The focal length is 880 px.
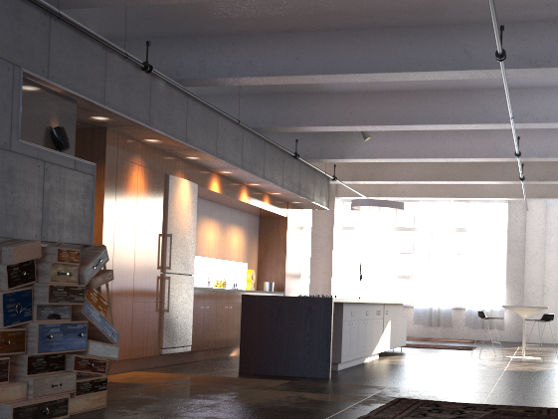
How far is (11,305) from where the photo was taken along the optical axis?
19.6 feet

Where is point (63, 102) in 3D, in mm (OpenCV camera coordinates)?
(-1952, -962, 8168)

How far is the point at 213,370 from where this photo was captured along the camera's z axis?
10849 mm

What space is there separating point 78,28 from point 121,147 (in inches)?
88.3

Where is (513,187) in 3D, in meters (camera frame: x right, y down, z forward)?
(5.51, -0.51, 20.62)

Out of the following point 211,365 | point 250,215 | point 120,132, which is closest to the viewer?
point 120,132

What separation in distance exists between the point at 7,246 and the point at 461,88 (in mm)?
8076

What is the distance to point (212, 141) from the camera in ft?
37.4

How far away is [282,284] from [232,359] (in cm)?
363

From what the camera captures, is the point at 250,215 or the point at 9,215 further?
the point at 250,215

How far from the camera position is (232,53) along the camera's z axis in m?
10.5

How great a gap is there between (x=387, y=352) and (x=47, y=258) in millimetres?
10494

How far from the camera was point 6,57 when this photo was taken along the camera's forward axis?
716 centimetres

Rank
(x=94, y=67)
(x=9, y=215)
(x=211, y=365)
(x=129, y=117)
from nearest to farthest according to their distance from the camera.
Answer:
(x=9, y=215), (x=94, y=67), (x=129, y=117), (x=211, y=365)

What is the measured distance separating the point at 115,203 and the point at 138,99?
4.14 feet

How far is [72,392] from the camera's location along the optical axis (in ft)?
21.5

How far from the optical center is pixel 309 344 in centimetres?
1039

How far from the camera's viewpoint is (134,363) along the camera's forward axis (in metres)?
10.5

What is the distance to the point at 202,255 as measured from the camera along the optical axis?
1386 centimetres

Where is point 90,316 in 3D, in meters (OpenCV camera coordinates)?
(-1.48, 0.84, 6.89)

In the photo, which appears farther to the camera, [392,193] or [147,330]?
[392,193]

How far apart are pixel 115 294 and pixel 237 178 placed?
3997 millimetres

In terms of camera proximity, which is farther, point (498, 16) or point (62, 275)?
point (498, 16)
